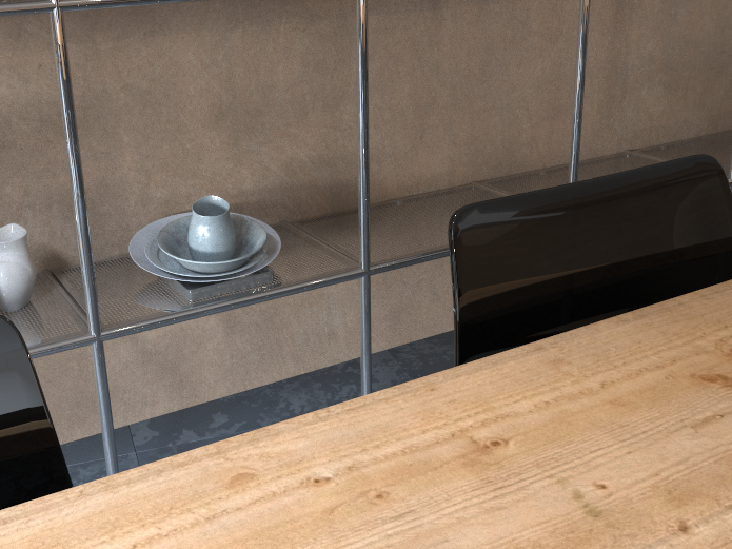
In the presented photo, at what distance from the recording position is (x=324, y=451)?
743mm

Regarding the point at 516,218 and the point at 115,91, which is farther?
the point at 115,91

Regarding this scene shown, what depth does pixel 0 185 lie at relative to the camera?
1.83 meters

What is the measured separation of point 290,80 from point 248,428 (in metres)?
0.80

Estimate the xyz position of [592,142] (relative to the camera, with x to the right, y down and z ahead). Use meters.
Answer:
(0.64, -0.37, 2.67)

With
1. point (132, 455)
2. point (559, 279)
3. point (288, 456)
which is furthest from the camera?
point (132, 455)

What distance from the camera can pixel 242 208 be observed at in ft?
7.01

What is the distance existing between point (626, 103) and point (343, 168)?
94 cm

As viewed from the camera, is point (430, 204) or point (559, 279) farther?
point (430, 204)

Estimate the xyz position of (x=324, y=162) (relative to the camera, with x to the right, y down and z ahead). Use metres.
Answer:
(-0.10, -0.27, 2.22)

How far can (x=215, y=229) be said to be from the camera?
180 cm

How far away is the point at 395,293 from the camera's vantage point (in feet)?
8.08

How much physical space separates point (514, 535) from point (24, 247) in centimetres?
134

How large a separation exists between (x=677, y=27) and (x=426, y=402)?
2.23 m

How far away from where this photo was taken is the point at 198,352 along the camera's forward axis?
7.21 ft

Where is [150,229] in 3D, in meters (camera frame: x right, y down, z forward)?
(-0.46, -0.10, 1.98)

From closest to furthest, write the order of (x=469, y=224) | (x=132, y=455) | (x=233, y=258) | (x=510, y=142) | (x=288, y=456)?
(x=288, y=456) → (x=469, y=224) → (x=233, y=258) → (x=132, y=455) → (x=510, y=142)

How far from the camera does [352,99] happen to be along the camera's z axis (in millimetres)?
2203

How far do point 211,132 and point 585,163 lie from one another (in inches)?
44.2

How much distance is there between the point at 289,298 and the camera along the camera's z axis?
2286 millimetres

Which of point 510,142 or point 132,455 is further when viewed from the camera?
point 510,142

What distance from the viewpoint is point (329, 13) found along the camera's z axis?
2098 millimetres

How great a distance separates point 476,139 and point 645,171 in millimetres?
1327
